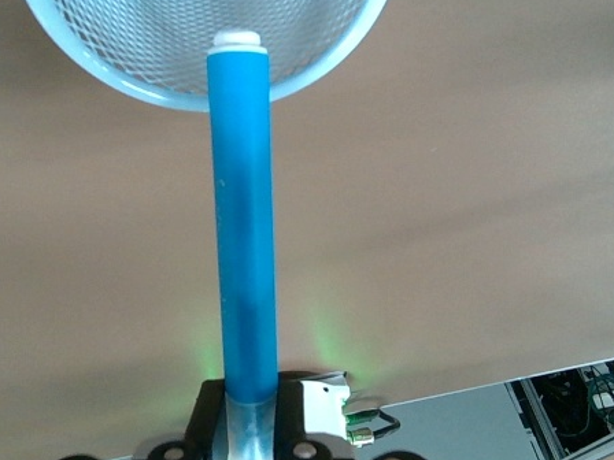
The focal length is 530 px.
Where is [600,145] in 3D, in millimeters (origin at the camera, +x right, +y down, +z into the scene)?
(211, -61, 384)

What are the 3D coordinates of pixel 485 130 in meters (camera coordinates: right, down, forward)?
(0.115, -0.064, 0.344)

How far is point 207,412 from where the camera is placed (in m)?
0.14

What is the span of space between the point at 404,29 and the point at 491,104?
0.294 feet

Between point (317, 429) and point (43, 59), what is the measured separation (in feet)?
1.61

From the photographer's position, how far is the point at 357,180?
1.172ft

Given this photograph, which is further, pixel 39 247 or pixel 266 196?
pixel 39 247

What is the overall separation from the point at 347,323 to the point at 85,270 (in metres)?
0.27

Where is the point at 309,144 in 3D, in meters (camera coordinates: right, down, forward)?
(0.001, -0.052, 0.319)

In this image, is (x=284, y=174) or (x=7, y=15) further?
(x=284, y=174)

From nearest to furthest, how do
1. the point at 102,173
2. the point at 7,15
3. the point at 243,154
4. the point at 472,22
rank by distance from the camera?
the point at 243,154, the point at 7,15, the point at 472,22, the point at 102,173

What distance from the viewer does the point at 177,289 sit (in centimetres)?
42.4

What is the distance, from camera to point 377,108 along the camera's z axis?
1.005 feet

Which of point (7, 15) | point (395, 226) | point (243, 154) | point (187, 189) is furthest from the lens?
point (395, 226)

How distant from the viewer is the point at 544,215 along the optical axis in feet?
1.48

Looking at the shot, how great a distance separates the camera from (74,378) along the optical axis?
52.1cm

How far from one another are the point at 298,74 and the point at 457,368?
0.69 meters

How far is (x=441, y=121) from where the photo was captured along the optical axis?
1.074 feet

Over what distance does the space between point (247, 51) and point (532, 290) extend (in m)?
0.54

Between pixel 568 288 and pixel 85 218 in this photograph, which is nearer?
pixel 85 218

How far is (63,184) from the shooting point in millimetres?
300

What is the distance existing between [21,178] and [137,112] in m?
0.08

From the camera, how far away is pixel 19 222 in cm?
32.0
